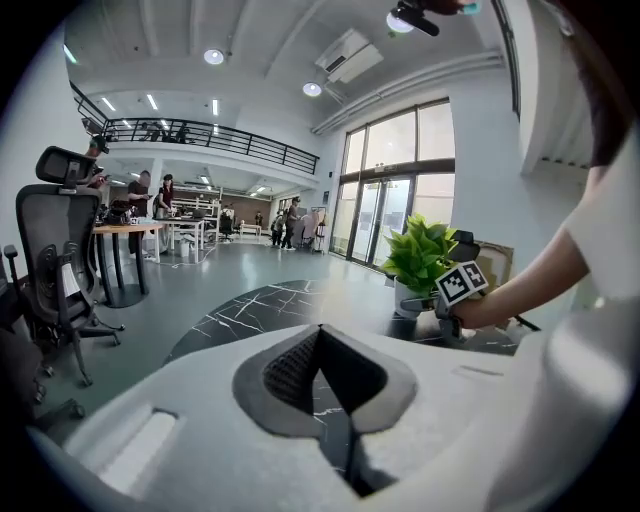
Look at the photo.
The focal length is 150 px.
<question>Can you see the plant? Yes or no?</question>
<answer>Yes.</answer>
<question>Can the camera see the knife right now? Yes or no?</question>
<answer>No.</answer>
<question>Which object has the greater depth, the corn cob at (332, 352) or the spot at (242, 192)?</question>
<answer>Not found.</answer>
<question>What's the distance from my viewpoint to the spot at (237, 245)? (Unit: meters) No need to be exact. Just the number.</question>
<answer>4.2</answer>
